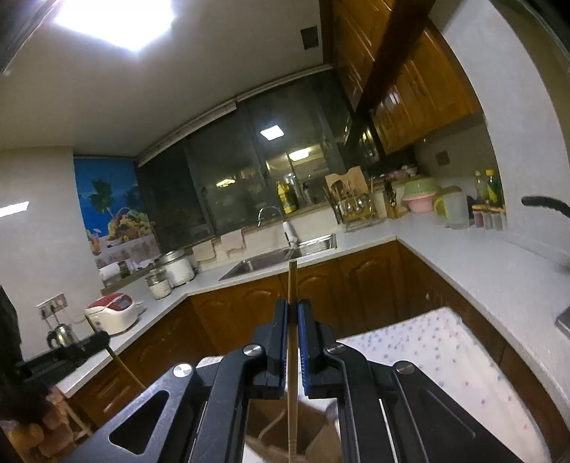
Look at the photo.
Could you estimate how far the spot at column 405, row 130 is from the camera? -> The spot at column 405, row 130 sits 108.4 cm from the camera.
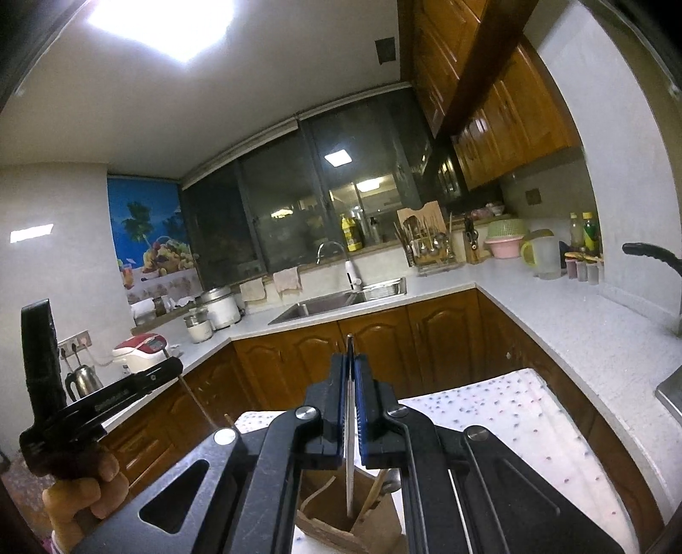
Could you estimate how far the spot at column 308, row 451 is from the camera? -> The spot at column 308, row 451 sits 6.6 cm from the camera.
